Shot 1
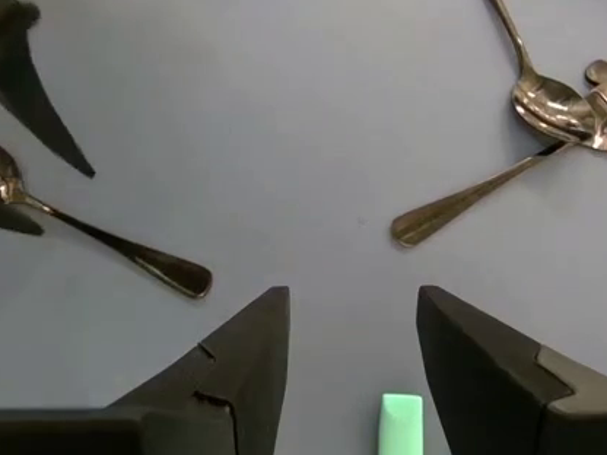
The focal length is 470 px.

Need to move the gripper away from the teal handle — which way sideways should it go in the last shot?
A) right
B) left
B) left
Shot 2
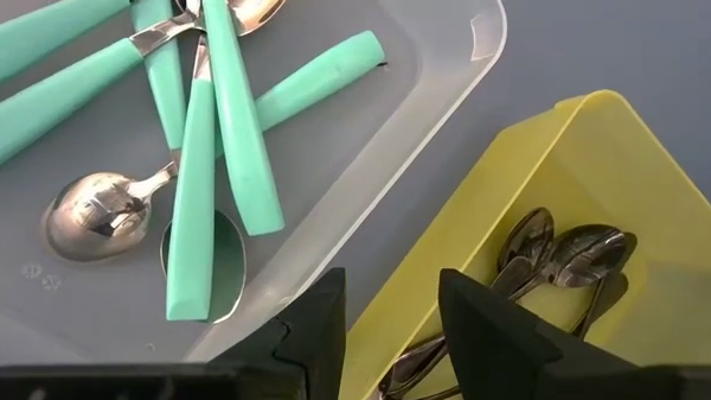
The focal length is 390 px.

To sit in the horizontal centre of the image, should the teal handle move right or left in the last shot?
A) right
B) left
A) right
